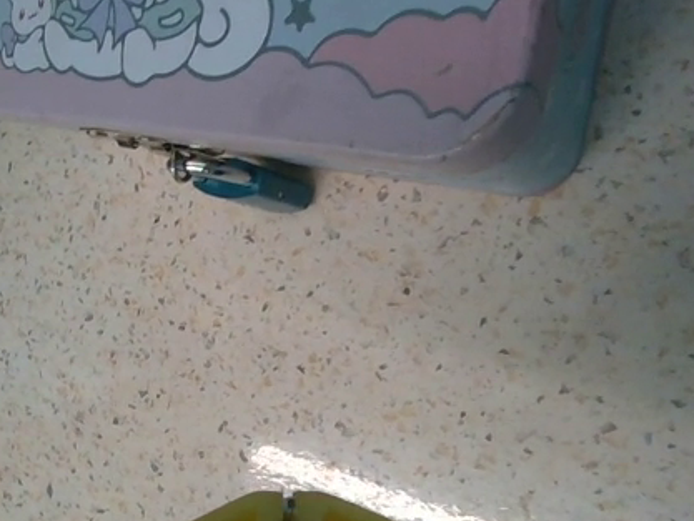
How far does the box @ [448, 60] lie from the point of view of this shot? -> 98 millimetres.
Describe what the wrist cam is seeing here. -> A pastel box with cartoon artwork sits at the top of the view on a pale speckled surface, with a teal padlock hanging from its metal latch. Yellow gripper tips show at the bottom edge, next to a bright patch of glare on the surface.
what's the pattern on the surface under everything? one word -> Speckled
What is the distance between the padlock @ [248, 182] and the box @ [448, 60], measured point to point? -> 85 millimetres.
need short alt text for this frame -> Pastel cartoon box with a teal padlock
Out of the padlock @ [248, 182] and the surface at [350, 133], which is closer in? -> The surface at [350, 133].
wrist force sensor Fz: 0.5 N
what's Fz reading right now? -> 0.5 N
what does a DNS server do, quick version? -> It translates domain names into IP addresses so computers can find each other on a network.
